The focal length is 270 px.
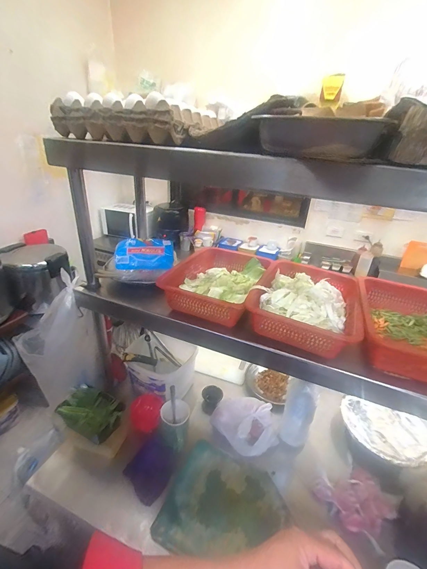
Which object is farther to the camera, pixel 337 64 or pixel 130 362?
pixel 337 64

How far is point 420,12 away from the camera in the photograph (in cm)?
170.2

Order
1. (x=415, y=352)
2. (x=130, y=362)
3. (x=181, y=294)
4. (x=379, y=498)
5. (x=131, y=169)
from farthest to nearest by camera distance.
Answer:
(x=131, y=169) → (x=130, y=362) → (x=379, y=498) → (x=181, y=294) → (x=415, y=352)

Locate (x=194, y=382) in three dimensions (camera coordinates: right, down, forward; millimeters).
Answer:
(-70, 370, 1031)

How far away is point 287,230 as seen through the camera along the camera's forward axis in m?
2.216

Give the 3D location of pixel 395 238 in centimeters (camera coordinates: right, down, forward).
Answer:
(127.7, -32.2, 191.9)

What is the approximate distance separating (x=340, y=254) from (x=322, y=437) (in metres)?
1.533

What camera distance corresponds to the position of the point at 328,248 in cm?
212.5

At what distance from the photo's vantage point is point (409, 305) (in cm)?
67.0

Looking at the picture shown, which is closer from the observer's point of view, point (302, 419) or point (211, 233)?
point (302, 419)

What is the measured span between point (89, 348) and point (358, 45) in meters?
2.530

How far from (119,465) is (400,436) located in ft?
2.729

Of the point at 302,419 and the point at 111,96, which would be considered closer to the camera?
the point at 111,96

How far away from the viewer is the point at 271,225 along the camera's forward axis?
2249mm

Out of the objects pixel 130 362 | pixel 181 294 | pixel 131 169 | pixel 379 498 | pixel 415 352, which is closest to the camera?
pixel 415 352

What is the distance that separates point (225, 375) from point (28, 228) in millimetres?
2307

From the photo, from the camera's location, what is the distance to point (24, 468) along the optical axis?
1176mm

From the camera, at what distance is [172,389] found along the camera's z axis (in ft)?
2.766

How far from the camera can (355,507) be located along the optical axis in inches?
26.91

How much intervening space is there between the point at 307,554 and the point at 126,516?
561 mm

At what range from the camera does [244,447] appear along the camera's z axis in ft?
2.538

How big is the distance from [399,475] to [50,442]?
1340mm

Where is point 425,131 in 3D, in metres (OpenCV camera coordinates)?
(0.245, -0.177, 0.316)
